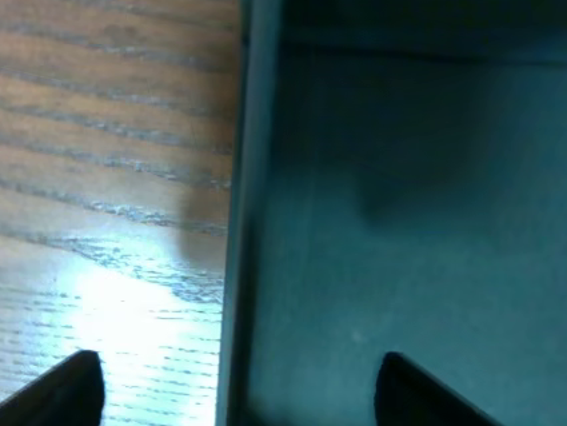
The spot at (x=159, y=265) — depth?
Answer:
0.132 metres
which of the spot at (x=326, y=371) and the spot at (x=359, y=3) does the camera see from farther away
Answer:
the spot at (x=326, y=371)
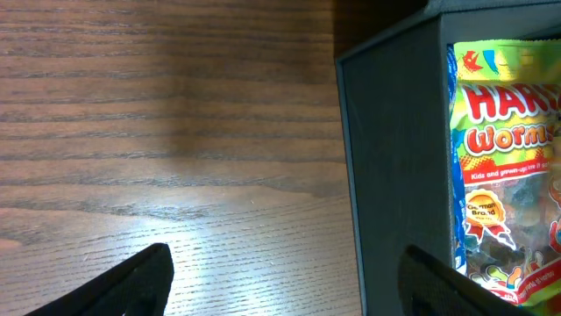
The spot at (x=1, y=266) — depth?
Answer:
0.148 metres
